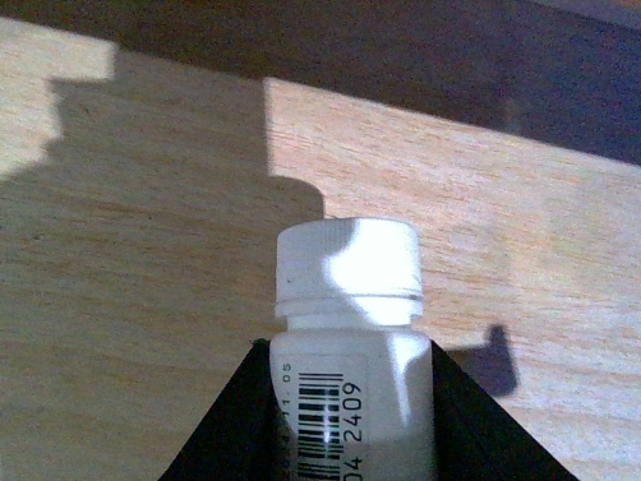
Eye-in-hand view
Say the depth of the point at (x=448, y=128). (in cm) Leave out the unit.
15.4
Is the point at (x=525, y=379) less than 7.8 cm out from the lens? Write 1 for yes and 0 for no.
0
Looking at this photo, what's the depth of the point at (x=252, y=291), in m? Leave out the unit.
0.129
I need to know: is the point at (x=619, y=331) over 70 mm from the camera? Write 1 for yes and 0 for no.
1
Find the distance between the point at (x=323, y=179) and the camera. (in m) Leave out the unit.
0.141
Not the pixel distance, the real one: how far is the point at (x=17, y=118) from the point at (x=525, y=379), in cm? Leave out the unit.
15.1
